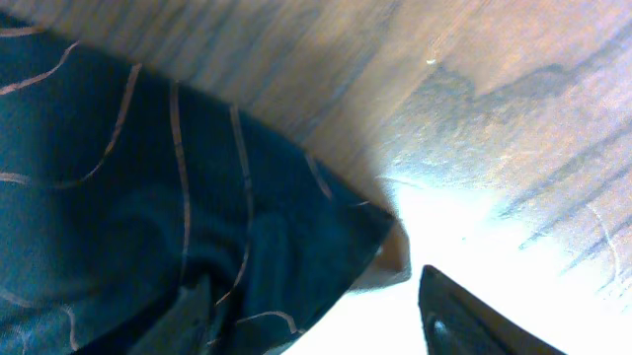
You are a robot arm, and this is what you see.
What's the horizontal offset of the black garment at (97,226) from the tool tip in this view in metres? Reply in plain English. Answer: The arm's lateral step to align the jaws with the black garment at (97,226) is 0.061 m to the left.
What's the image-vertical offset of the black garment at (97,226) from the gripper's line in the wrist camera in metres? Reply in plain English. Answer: Relative to where the jaws point in the wrist view, the black garment at (97,226) is 0.021 m up.
